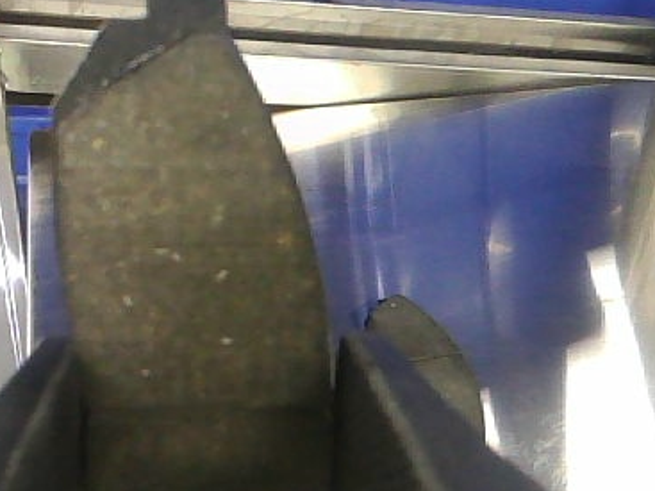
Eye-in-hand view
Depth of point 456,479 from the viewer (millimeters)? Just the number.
87
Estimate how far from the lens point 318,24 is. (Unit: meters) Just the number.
0.685
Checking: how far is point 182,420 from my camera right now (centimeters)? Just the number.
10.8
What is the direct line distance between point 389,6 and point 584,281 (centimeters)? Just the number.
29.4
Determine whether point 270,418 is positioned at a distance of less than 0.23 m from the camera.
yep
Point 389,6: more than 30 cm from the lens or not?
yep
